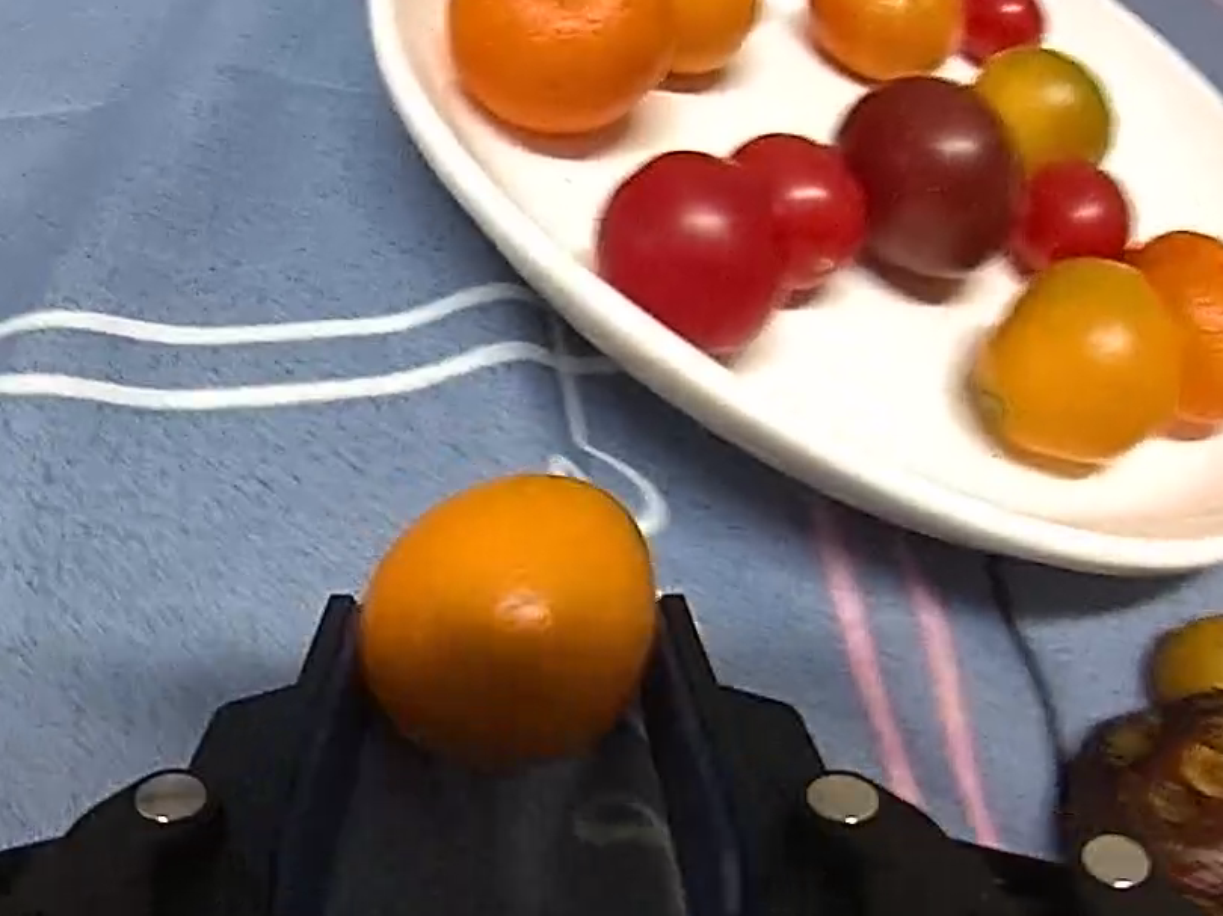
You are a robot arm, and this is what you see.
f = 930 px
Grasp planning: width of the yellow fruit seen at column 512, row 611? (Unit: cm) No need to be exact. Use a full sentence.
The physical width of the yellow fruit seen at column 512, row 611 comes out to 3 centimetres.
So how far away from us is the red tomato seen at column 687, row 249 in this picture? (Unit: cm) No need to be exact. Use a full sentence.
Measured from the camera, the red tomato seen at column 687, row 249 is 14 centimetres away.
Distance, the red tomato seen at column 687, row 249 to the yellow-orange tomato seen at column 881, row 11? (Unit: cm) No need to be exact. Use a full sentence.
The distance separating the red tomato seen at column 687, row 249 and the yellow-orange tomato seen at column 881, row 11 is roughly 12 centimetres.
Quick one: the yellow fruit seen at column 512, row 611 or the yellow-orange tomato seen at column 881, row 11, which is farther out from the camera? Use a full sentence.
Of the yellow-orange tomato seen at column 881, row 11 and the yellow fruit seen at column 512, row 611, the one with the larger depth is the yellow-orange tomato.
